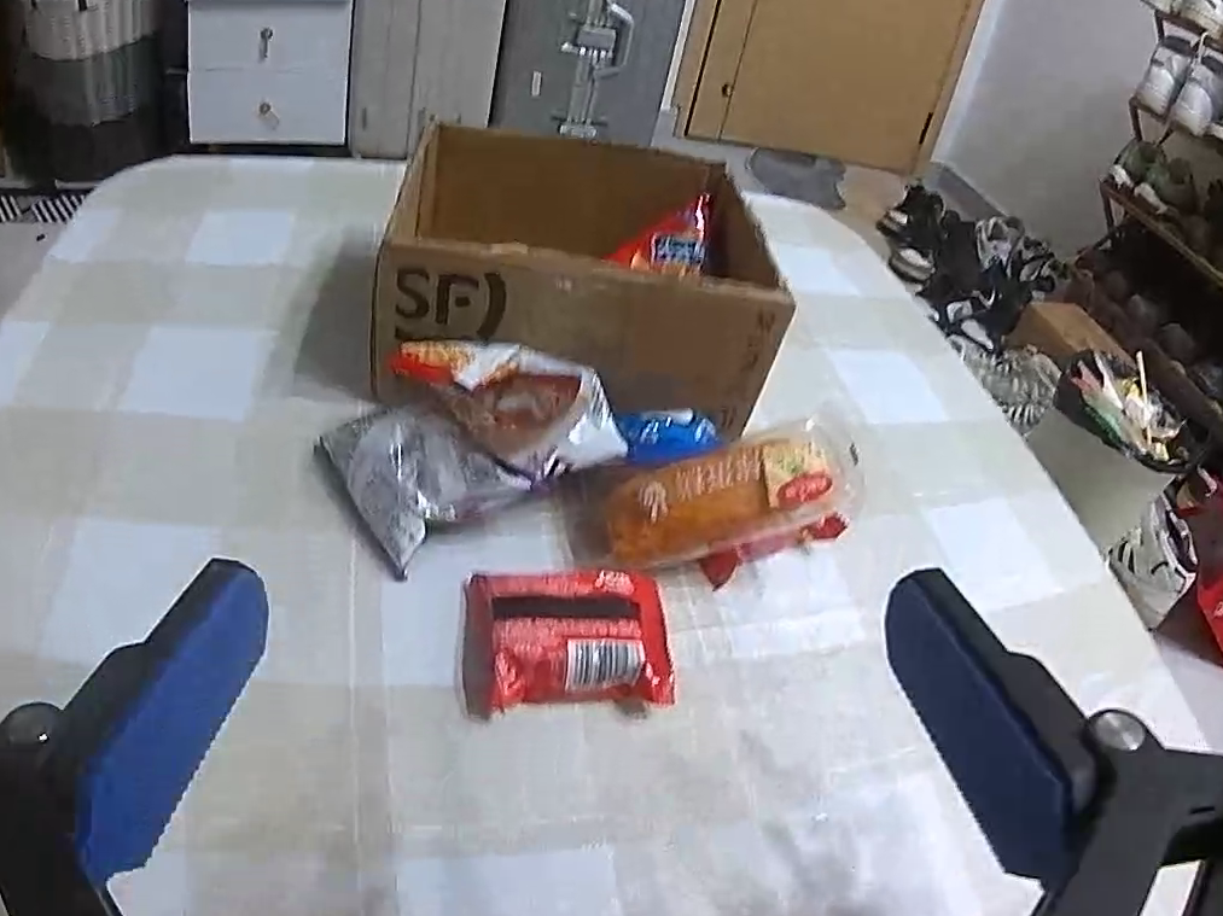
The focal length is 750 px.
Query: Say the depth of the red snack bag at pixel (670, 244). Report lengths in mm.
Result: 543mm.
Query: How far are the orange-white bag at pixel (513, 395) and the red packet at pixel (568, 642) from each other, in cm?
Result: I get 13cm.
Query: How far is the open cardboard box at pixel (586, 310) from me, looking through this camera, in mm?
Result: Approximately 423mm.
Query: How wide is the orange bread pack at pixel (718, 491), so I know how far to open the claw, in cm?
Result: About 5cm.
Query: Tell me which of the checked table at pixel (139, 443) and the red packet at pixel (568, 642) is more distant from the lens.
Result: The checked table sits farther back.
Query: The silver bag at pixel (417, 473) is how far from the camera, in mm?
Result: Roughly 383mm.
